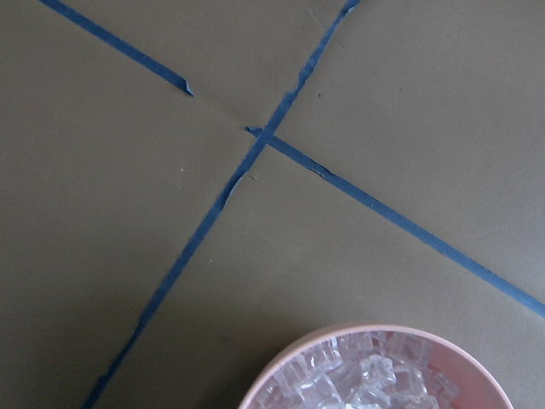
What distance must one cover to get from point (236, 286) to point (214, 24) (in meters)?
0.24

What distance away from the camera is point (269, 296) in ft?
1.15

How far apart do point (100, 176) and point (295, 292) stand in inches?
7.91

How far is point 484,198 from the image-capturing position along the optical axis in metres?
0.36

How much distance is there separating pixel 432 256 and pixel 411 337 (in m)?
0.09

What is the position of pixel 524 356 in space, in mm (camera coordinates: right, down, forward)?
(228, 139, 356)

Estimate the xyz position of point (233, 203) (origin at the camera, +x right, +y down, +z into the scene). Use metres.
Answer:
(-0.036, 0.000, 0.352)

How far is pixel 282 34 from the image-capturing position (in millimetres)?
355

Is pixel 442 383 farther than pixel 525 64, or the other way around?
pixel 525 64

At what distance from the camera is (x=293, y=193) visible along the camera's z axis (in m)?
0.35

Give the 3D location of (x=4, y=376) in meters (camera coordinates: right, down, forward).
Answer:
(-0.236, 0.152, 0.344)

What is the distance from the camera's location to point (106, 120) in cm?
35.0

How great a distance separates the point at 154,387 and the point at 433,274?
26.7cm

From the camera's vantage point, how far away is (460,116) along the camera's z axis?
14.10 inches

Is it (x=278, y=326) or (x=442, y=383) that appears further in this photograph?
(x=278, y=326)

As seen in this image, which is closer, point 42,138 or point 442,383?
point 442,383

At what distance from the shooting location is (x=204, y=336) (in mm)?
349

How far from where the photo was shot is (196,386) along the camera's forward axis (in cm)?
34.8

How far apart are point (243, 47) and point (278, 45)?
0.106 feet

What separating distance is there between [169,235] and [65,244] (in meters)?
0.09

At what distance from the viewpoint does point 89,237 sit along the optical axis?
348 millimetres
